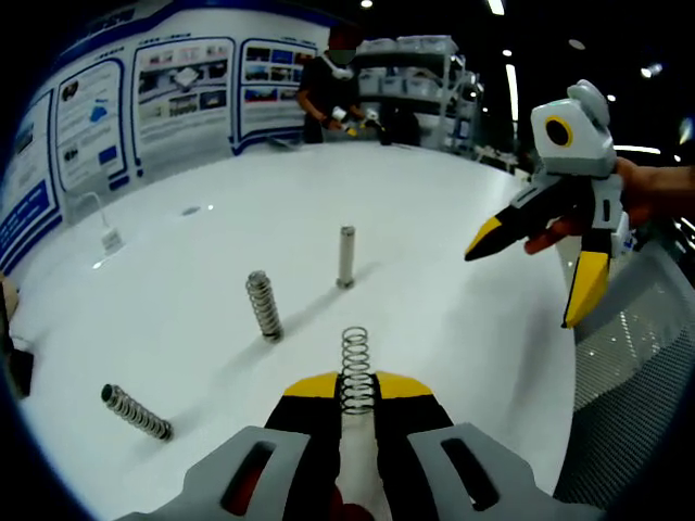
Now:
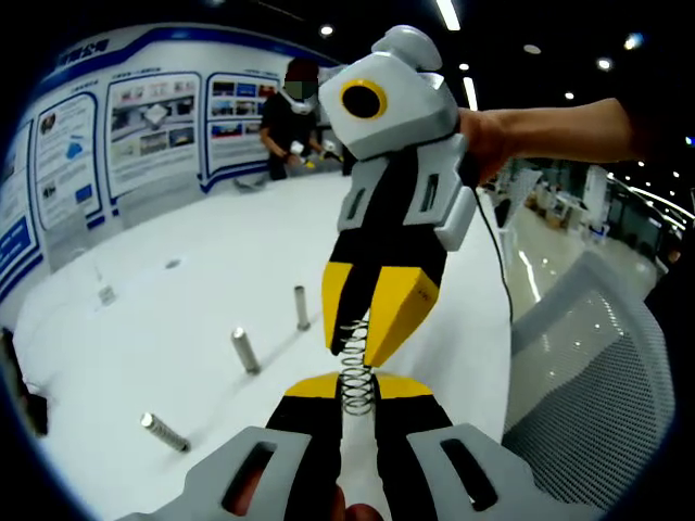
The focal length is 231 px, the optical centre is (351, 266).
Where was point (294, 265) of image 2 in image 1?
[334, 216]
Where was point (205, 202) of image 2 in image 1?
[236, 160]
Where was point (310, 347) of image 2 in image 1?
[353, 310]
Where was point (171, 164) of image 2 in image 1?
[201, 126]
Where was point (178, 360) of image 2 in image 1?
[178, 316]
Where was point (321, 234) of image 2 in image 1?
[364, 190]
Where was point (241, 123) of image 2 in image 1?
[276, 88]
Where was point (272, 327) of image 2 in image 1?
[304, 281]
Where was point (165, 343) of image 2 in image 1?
[166, 295]
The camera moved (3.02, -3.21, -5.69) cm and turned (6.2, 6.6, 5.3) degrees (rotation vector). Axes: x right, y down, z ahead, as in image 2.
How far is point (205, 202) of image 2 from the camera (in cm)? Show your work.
Same point in image 1: (236, 160)
Lens distortion: too large to triangulate
Depth by eye ≈ 86.3 cm
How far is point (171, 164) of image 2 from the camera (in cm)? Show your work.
Same point in image 1: (201, 126)
Lens distortion: too large to triangulate
Depth by eye ≈ 140.3 cm
